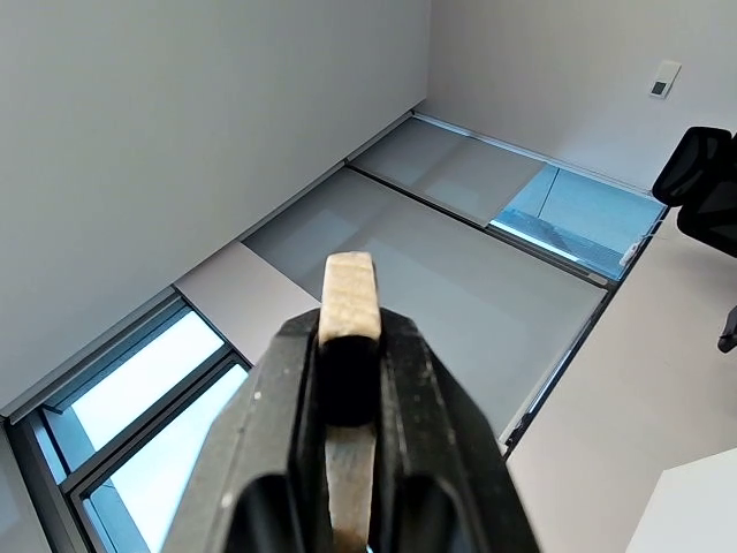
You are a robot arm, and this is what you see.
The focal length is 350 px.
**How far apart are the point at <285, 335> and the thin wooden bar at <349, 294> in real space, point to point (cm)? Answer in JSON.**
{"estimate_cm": 1.7}

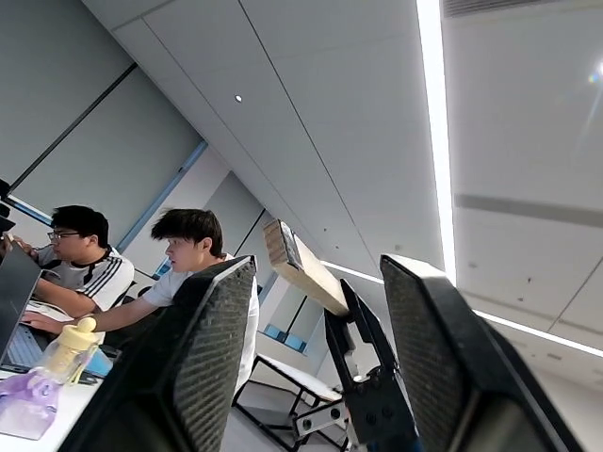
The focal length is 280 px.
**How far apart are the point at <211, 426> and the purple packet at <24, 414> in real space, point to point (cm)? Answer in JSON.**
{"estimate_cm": 69.9}

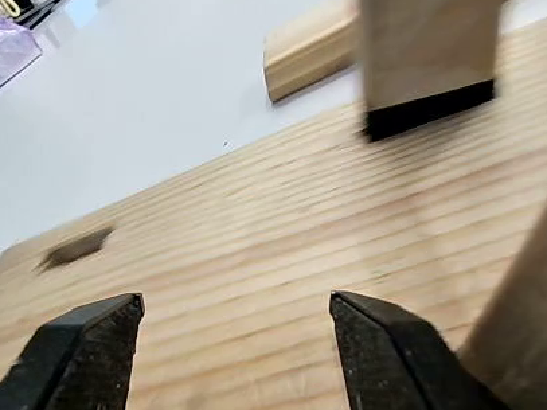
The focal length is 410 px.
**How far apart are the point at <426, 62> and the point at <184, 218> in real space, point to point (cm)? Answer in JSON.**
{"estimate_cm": 10.8}

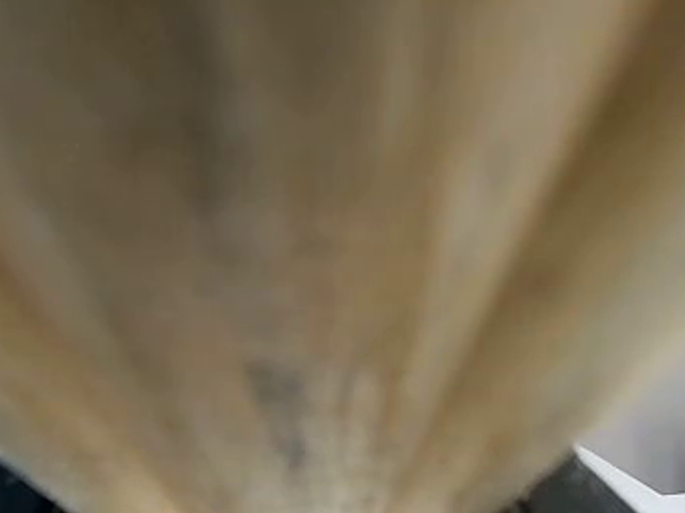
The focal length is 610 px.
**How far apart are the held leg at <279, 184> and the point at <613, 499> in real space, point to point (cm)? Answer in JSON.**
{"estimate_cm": 4.9}

